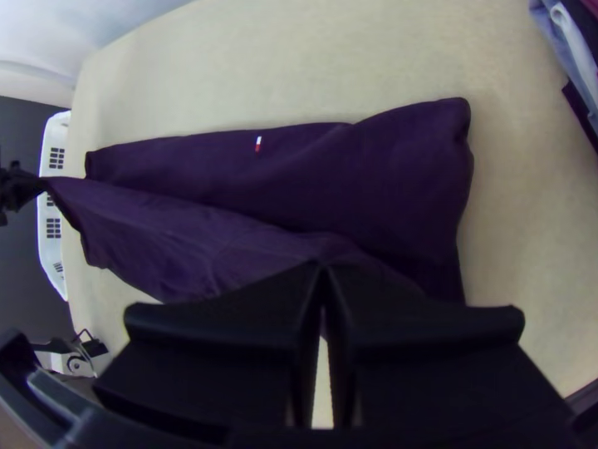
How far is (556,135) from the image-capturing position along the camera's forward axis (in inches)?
5.55

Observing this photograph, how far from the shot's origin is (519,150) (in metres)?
0.158

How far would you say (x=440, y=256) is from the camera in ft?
0.587

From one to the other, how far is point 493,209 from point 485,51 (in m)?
0.127

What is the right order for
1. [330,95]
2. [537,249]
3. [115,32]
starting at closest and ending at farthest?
1. [537,249]
2. [330,95]
3. [115,32]

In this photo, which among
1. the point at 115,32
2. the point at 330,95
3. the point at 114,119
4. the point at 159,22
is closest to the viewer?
the point at 330,95

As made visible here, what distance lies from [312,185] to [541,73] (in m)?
0.209

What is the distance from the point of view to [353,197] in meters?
0.197

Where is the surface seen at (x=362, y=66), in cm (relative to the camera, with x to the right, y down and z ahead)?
(5.1, -12.9, 20.6)

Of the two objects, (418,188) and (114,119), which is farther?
(114,119)

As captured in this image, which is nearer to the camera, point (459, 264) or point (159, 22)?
point (459, 264)

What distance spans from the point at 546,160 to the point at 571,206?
42 mm

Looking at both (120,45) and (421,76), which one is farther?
(120,45)

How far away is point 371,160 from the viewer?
0.611 feet

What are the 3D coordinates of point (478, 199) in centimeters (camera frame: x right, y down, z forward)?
(12.9, -1.5, 17.7)

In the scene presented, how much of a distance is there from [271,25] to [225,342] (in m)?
0.299

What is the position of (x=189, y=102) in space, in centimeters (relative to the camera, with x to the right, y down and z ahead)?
(-13.2, -13.9, 29.7)

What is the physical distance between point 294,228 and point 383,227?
0.070 meters

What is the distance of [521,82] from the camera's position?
5.84 inches

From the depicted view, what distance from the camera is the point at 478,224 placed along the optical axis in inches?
7.02

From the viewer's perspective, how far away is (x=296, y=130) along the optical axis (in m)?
0.218

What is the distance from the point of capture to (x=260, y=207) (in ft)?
0.770

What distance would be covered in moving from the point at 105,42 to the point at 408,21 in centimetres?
71.6
